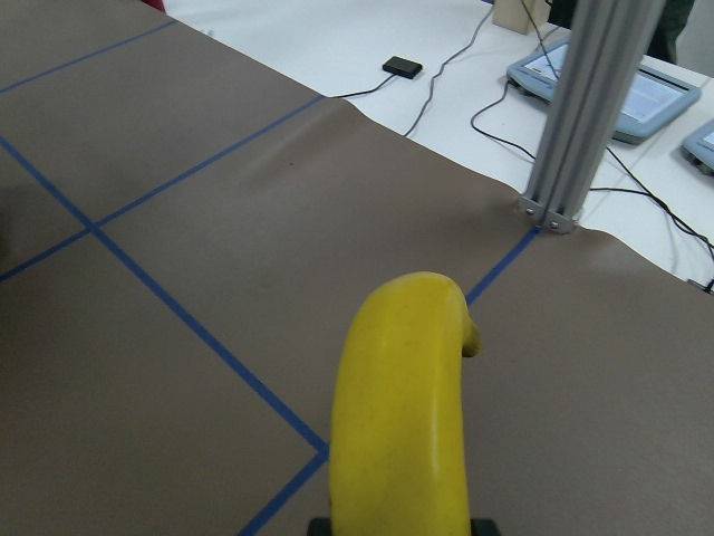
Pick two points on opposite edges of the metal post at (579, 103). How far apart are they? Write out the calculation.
Physical size: about 6.1 cm
Edges: (556, 94), (616, 118)
Apparent size = sqrt((616 - 556)^2 + (118 - 94)^2) = 65 px
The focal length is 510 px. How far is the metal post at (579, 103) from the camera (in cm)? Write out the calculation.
Depth = focal length * physical size / apparent size = 510 * 6.1 / 65 = 47.9 cm
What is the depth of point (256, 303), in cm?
54.6
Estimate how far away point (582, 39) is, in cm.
46.2
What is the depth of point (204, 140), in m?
0.736
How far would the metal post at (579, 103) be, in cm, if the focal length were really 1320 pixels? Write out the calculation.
Depth = focal length * physical size / apparent size = 1320 * 6.1 / 65 = 123.9 cm
